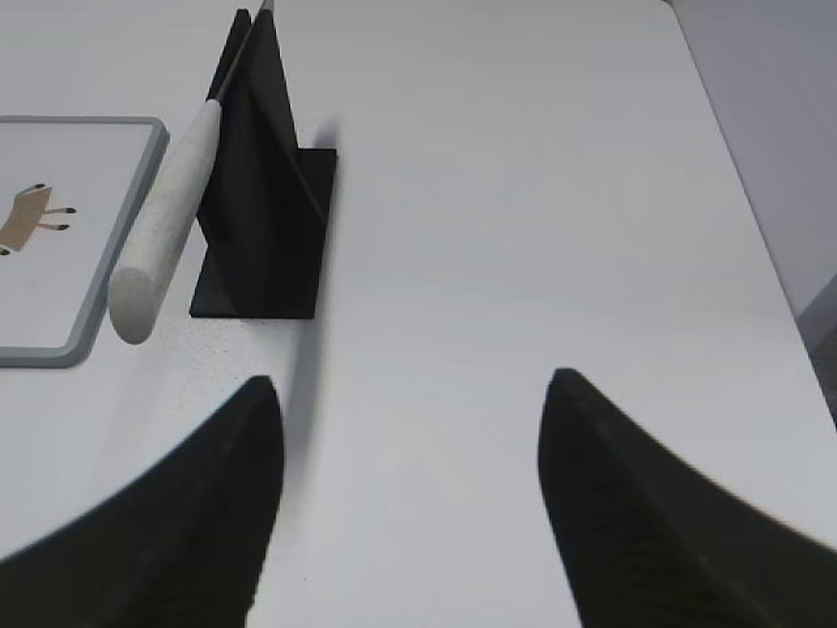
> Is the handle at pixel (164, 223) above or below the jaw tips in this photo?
Above.
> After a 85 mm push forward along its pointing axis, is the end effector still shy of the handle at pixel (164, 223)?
Yes.
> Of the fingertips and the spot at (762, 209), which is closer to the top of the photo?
The spot at (762, 209).
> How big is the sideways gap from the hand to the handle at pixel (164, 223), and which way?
98 mm left.
